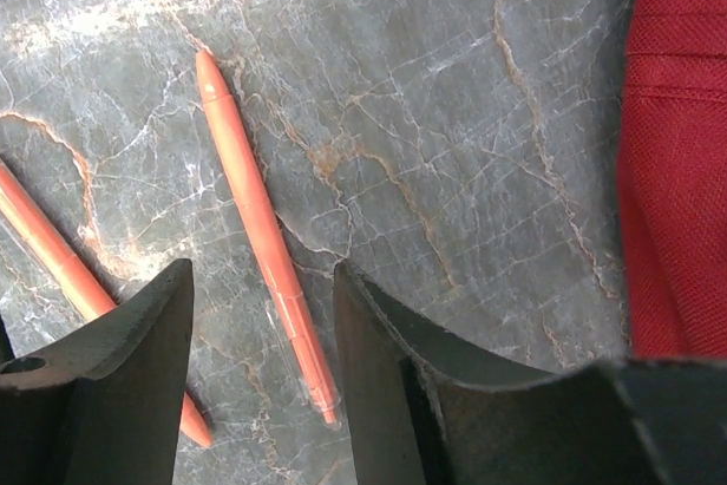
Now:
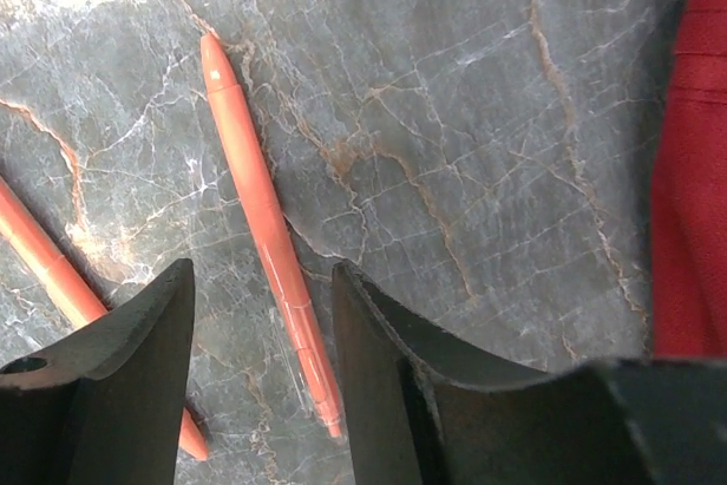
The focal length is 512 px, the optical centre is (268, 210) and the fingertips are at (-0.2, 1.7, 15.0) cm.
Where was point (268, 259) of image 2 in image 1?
[262, 254]
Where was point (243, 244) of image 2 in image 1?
[239, 242]
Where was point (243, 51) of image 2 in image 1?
[235, 65]
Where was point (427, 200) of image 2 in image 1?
[408, 196]
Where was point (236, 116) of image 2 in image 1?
[229, 123]
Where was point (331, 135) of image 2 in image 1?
[316, 138]
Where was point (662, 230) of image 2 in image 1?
[630, 220]
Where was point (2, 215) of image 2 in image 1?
[21, 218]
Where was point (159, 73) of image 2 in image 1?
[160, 87]
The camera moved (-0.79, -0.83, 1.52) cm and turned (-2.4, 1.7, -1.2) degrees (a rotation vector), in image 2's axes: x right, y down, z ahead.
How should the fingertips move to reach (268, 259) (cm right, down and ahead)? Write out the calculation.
Same point in image 1: (262, 254)
Lens distortion: small
Without the rotation = (262, 254) rotated by (2.4, -1.7, 1.2) degrees = (246, 232)
Disparity in y = 232 - 259 = -27 px
Pixels from centre = 232 - 210 = 22 px
Depth = (focal length × move down - pixels from centre × move ahead) / disparity = (512 × (-0.83) - 22 × 1.52) / (-27) = (-424.96 - 33.44) / (-27) = -458.4 / (-27) = 17.0 cm
Right of the camera = (x - centre x) × depth / focal length = (268 - 268) × 17.0 / 512 = 0.0 cm
Down from the camera = (y - centre y) × depth / focal length = (259 - 210) × 17.0 / 512 = 1.6 cm
Offset = (right, down, depth) - fingertips = (0.0, 1.6, 17.0) - (-0.2, 1.7, 15.0) = (0.2, -0.1, 2.0) cm
Between the fingers? maybe
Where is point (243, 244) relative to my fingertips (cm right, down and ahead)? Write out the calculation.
Same point in image 1: (239, 242)
Lens distortion: small
Without the rotation = (239, 242) rotated by (2.4, -1.7, 1.2) degrees = (223, 220)
Disparity in y = 220 - 244 = -24 px
Pixels from centre = 220 - 210 = 10 px
Depth = (focal length × move down - pixels from centre × move ahead) / disparity = (512 × (-0.83) - 10 × 1.52) / (-24) = (-424.96 - 15.2) / (-24) = -440.16 / (-24) = 18.3 cm
Right of the camera = (x - centre x) × depth / focal length = (243 - 268) × 18.3 / 512 = -0.9 cm
Down from the camera = (y - centre y) × depth / focal length = (244 - 210) × 18.3 / 512 = 1.2 cm
Offset = (right, down, depth) - fingertips = (-0.9, 1.2, 18.3) - (-0.2, 1.7, 15.0) = (-0.7, -0.5, 3.3) cm
Between the fingers? no
